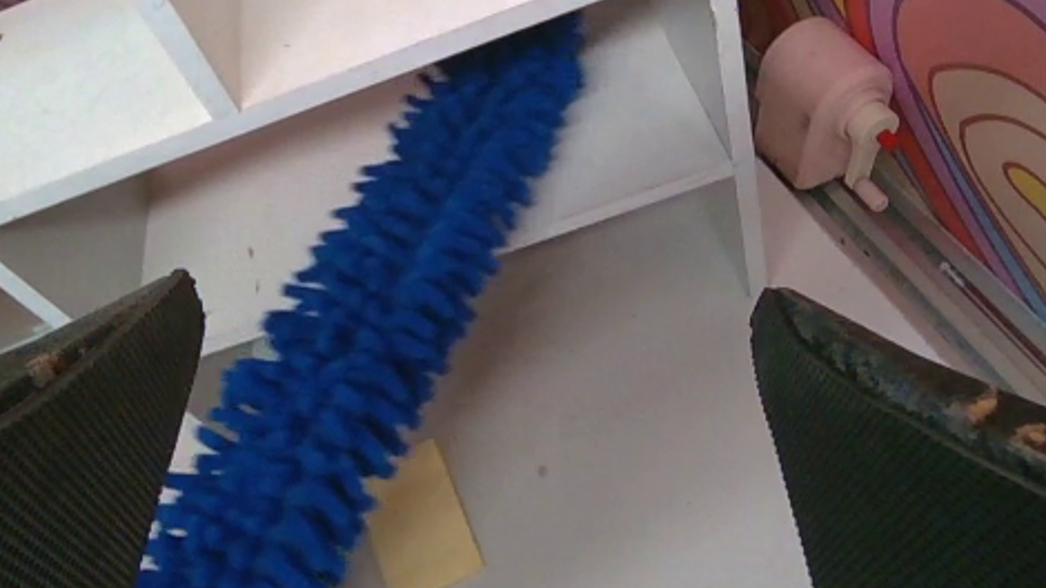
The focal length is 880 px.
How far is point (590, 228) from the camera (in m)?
0.562
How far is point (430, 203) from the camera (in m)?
0.392
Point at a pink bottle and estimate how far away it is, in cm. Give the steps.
Location: (826, 90)
Endpoints: (816, 186), (838, 27)
Apparent size = √((838 - 816)² + (186 - 27)²) = 161 px
Real size ≈ 9.5 cm
Distance from the camera = focal length × real size / apparent size = 880 × 9.5 / 161 = 51.9 cm
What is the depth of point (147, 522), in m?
0.128
